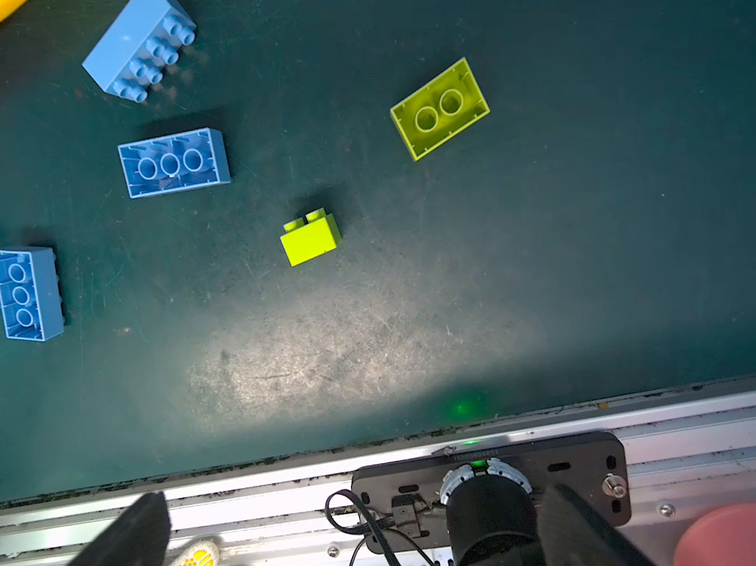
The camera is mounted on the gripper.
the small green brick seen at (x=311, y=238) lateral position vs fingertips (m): 0.015 left
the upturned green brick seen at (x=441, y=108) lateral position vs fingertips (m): 0.061 right
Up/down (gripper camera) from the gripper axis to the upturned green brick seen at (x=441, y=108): up
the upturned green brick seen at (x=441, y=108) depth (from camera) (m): 0.226
